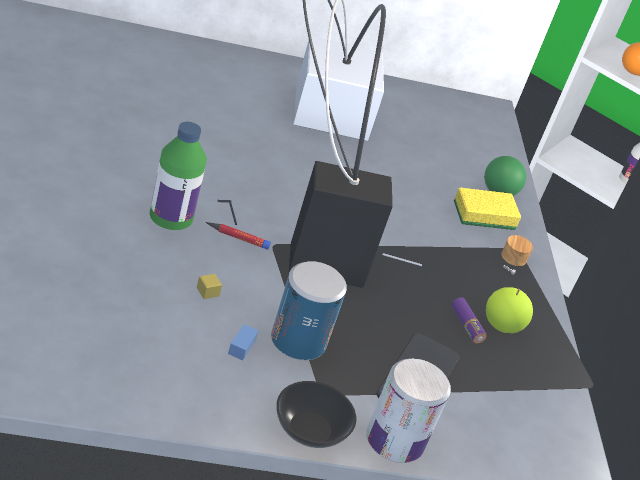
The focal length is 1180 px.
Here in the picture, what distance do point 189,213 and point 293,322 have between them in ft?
0.861

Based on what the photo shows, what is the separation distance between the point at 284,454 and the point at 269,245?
36.7 cm

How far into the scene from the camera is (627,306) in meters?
2.192

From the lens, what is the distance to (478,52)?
6.821ft

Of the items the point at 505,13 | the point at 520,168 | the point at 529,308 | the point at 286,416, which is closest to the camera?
the point at 286,416

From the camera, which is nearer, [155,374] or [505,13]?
[155,374]

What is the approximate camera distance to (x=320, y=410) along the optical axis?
4.701 ft

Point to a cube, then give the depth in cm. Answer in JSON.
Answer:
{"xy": [209, 286], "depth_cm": 153.1}

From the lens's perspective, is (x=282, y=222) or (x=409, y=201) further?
(x=409, y=201)

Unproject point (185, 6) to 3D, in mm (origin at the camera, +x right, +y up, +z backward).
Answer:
(-229, 398, -2011)

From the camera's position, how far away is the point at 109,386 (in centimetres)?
138.9

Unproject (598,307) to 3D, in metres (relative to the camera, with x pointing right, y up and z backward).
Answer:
(0.548, -0.133, -2.321)

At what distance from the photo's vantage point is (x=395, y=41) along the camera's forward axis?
2062 millimetres

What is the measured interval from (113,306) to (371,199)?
36.0 centimetres

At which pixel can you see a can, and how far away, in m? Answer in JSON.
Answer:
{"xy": [408, 410], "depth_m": 1.348}

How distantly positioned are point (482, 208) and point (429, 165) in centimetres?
14.8

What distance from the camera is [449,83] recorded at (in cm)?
211.9

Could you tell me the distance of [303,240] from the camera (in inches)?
62.44

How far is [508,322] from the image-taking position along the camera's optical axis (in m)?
1.604
